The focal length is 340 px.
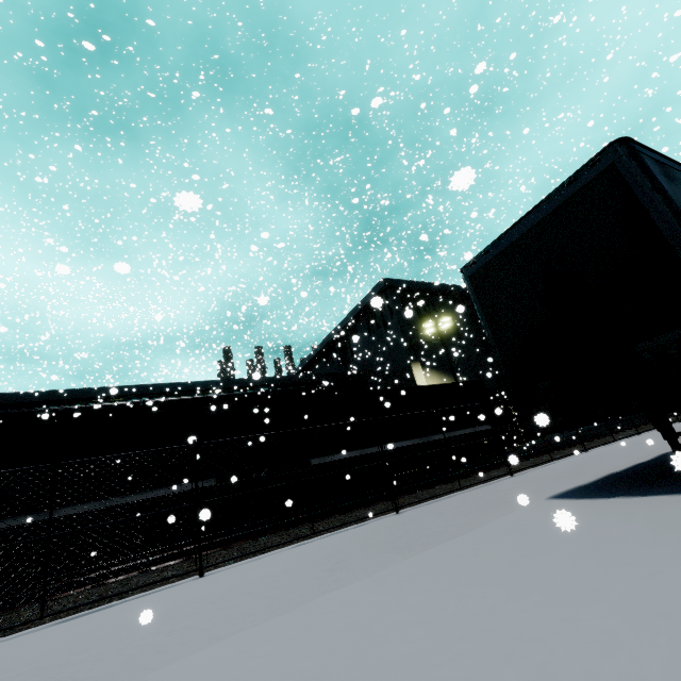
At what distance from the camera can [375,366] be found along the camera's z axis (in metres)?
32.5

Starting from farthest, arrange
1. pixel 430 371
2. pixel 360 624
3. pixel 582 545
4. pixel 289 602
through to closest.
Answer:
pixel 430 371
pixel 289 602
pixel 582 545
pixel 360 624

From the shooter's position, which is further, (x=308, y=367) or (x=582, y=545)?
(x=308, y=367)

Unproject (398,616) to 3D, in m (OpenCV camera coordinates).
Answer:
(0.36, 1.74, 2.14)

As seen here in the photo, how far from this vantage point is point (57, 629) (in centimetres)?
446

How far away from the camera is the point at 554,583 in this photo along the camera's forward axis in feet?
6.89

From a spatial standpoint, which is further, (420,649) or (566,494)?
(566,494)

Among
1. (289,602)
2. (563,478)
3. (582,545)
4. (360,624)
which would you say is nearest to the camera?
(360,624)

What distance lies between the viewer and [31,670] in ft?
10.5

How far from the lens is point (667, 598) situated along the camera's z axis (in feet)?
5.50

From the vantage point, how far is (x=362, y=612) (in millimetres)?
2324

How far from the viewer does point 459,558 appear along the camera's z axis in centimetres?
301

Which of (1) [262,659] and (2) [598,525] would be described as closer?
(1) [262,659]

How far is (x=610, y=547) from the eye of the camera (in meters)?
2.49

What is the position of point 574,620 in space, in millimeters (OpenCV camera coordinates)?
(1151, 1382, 1678)

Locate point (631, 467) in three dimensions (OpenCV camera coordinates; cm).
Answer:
(483, 211, 566)

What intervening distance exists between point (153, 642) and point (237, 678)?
2.37 meters

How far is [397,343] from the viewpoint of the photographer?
28.7 m

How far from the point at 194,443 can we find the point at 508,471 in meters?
8.46

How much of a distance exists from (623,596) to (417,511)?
253 inches

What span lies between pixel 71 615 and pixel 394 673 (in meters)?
5.82

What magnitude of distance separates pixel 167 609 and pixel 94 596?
2.46 meters

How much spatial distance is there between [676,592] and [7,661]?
19.3 ft
